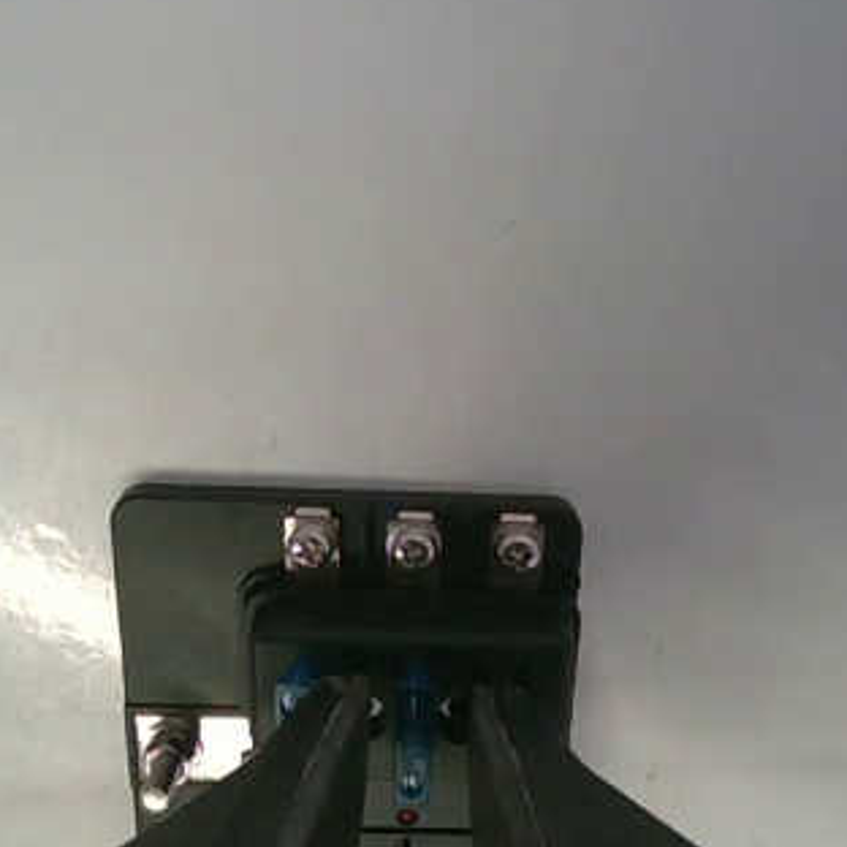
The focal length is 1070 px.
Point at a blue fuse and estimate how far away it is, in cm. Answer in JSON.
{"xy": [413, 737], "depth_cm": 15.2}
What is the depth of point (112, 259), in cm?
14.8
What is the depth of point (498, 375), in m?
0.154
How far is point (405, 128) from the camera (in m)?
0.141
